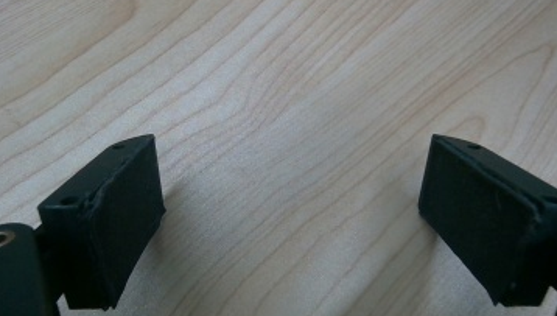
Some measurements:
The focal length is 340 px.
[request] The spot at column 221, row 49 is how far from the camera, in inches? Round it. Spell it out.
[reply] five inches
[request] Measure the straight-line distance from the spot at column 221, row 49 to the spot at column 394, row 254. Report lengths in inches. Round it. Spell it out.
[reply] four inches
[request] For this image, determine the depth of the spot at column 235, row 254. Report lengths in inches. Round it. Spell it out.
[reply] four inches
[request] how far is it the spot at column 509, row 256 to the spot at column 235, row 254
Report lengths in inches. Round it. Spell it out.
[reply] three inches
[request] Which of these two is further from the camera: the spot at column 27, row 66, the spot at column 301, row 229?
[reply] the spot at column 27, row 66
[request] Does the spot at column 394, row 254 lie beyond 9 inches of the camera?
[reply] no
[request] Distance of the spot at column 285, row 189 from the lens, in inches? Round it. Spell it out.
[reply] four inches
